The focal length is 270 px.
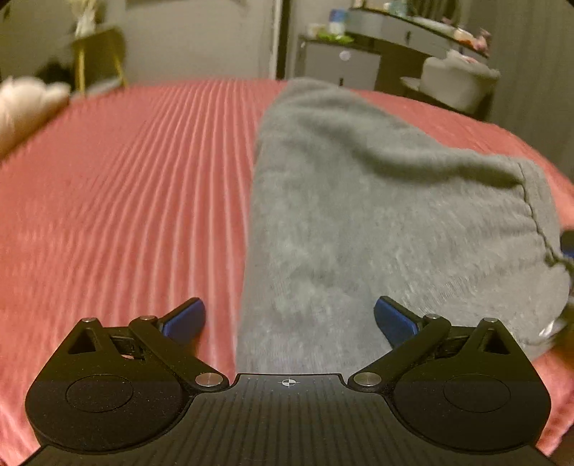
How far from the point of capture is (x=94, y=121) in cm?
33.4

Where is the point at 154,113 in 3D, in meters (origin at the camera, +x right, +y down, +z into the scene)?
(-0.213, -0.197, 0.347)

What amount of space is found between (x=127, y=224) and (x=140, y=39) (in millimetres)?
2013

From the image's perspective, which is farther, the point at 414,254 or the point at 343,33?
the point at 343,33

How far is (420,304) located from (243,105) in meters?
0.38

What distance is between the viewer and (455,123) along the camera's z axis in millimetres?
479

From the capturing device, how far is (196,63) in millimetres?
1511

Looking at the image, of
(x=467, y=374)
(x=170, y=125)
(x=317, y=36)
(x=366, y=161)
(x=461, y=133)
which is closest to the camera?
(x=467, y=374)

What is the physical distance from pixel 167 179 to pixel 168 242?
81 mm

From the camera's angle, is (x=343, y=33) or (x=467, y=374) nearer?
(x=467, y=374)

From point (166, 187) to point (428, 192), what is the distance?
22.4 centimetres

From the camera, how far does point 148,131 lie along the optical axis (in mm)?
300

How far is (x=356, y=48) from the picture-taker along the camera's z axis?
1160mm

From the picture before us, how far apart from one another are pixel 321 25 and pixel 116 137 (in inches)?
64.06

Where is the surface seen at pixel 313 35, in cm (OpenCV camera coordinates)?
(14.5, -124.9, 129.4)

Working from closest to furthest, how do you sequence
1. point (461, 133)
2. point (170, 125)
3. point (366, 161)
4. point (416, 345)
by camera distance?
point (416, 345)
point (366, 161)
point (170, 125)
point (461, 133)

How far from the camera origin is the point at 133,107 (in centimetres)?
37.0

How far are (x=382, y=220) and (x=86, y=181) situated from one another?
28.6cm

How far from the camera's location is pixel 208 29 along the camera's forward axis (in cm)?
134.4

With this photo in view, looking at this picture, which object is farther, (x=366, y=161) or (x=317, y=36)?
(x=317, y=36)

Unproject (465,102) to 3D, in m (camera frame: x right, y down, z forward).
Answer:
(0.995, -0.769, 1.128)

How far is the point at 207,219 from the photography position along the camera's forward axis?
0.636ft

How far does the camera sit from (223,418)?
0.05 metres
